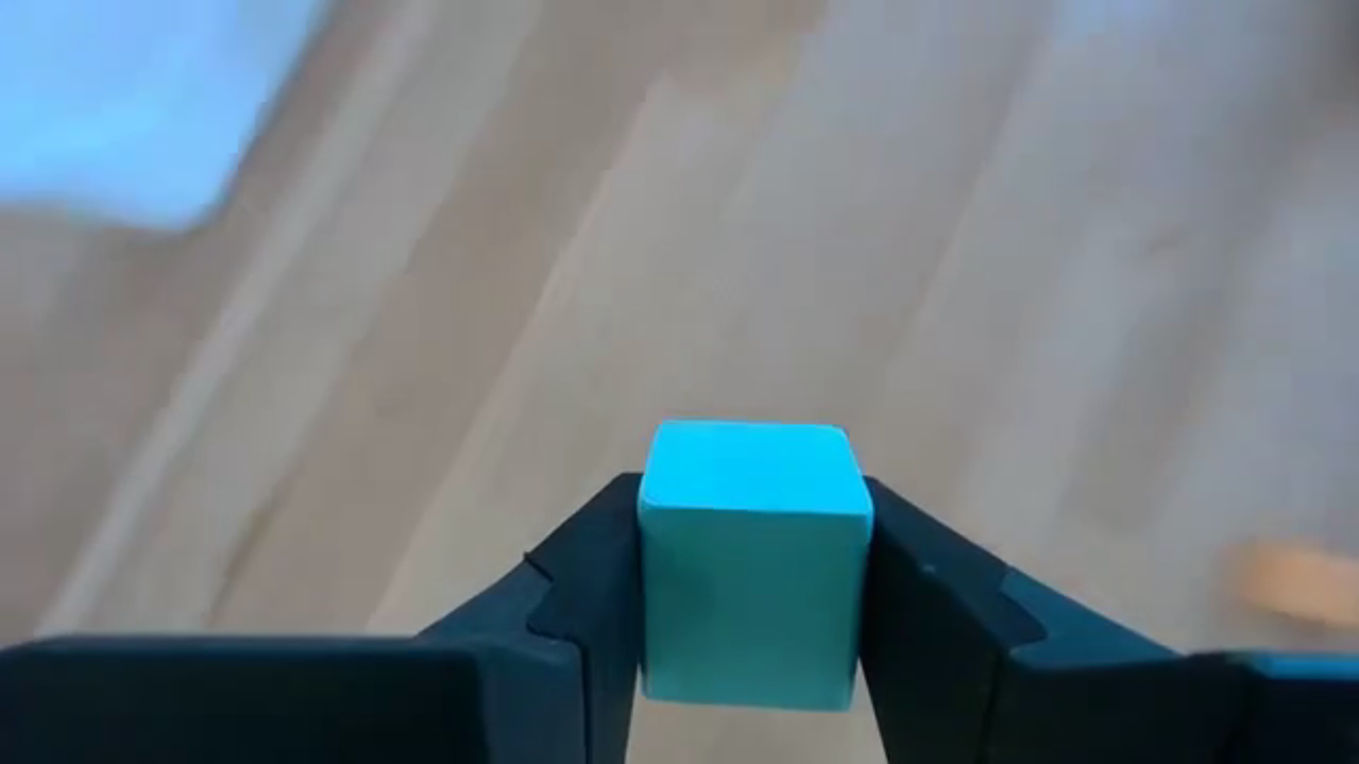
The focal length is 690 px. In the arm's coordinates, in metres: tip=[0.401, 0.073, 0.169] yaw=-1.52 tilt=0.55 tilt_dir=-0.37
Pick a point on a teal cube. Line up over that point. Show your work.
Teal cube: pixel (757, 557)
Going straight down, the gripper lands at: (749, 509)
Offset right in the image ≈ -0.005 m
Offset up in the image ≈ -0.006 m
Image right, in the arm's axes = (cos(yaw), sin(yaw)) = (cos(-1.52), sin(-1.52)) = (0.051, -0.999)
Image up, in the arm's axes = (-sin(yaw), cos(yaw)) = (0.999, 0.051)
Move = offset right * image right + offset up * image up = -0.005 * (0.051, -0.999) + (-0.006) * (0.999, 0.051) = (-0.006, 0.005) m
New position = tip + move = (0.401, 0.073) + (-0.006, 0.005) = (0.395, 0.078) m
Distance to move = sqrt((-0.006)^2 + 0.005^2) = 0.008 m
Lined up before the move (within 0.02 m)? 0.008 < 0.02, so yes
